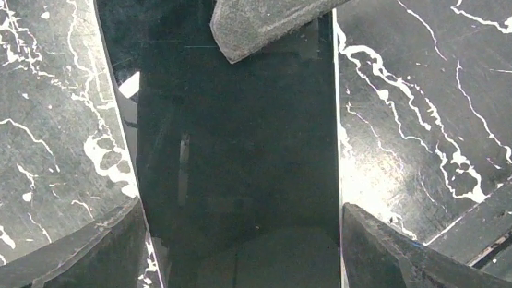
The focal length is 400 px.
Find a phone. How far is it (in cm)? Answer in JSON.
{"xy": [231, 126], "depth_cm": 13.2}
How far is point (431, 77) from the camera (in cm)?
28.1
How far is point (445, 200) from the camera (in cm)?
28.1
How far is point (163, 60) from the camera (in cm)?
12.4
